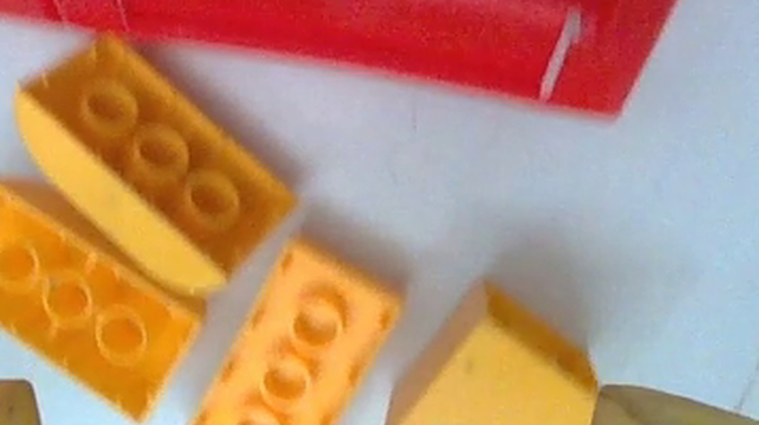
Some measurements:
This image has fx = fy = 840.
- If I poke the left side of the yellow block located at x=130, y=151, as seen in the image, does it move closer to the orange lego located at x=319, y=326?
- yes
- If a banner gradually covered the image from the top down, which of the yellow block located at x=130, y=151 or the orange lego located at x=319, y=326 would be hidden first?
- the yellow block
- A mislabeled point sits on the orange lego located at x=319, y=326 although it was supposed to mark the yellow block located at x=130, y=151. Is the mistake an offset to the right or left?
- right
